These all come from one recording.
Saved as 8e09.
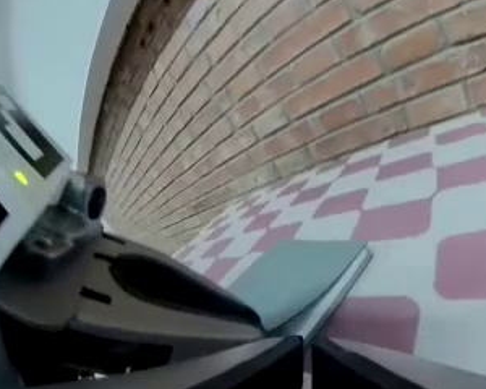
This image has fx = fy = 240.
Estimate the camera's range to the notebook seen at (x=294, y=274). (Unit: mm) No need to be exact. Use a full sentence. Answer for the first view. In camera coordinates, the notebook seen at (x=294, y=274) has a depth of 225 mm.
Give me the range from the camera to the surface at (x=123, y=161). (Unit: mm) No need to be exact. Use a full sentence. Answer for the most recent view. From where the picture was taken, the surface at (x=123, y=161) is about 1352 mm away.
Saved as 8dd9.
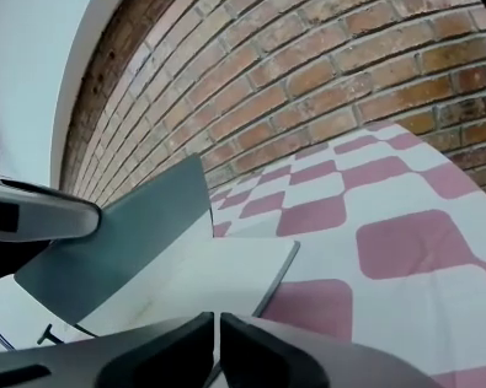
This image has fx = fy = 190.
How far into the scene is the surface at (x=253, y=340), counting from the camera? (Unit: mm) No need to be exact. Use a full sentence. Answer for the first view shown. The camera is separated from the surface at (x=253, y=340) by 118 mm.
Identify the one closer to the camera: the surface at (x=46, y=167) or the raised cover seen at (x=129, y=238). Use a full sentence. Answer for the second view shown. The surface at (x=46, y=167) and the raised cover seen at (x=129, y=238) differ in depth, and the closer of them is the raised cover seen at (x=129, y=238).
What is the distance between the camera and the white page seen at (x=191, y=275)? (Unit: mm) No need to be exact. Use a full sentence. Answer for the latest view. Measured from the camera, the white page seen at (x=191, y=275) is 217 mm away.
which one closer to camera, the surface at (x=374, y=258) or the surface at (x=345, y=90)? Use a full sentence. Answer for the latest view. Of the two, the surface at (x=374, y=258) and the surface at (x=345, y=90), the one nearest the camera is the surface at (x=374, y=258).
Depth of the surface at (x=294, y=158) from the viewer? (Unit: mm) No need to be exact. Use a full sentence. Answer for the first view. Along the camera's viewing axis, the surface at (x=294, y=158) is 618 mm out.
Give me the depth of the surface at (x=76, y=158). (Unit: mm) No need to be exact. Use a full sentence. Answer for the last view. From where the picture was taken, the surface at (x=76, y=158) is about 913 mm away.
